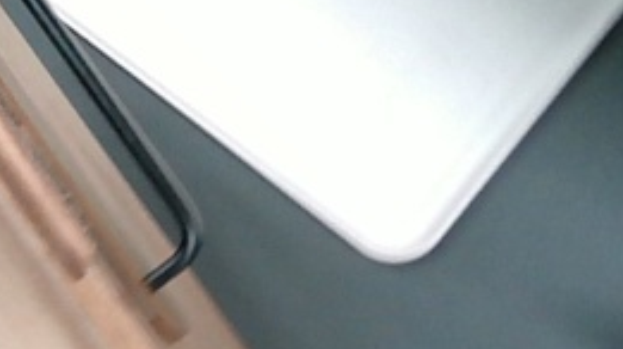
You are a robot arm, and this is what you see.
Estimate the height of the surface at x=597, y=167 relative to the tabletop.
about 0.0 inches
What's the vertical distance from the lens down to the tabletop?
about 24.1 inches
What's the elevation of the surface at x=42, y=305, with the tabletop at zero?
about 8.8 inches
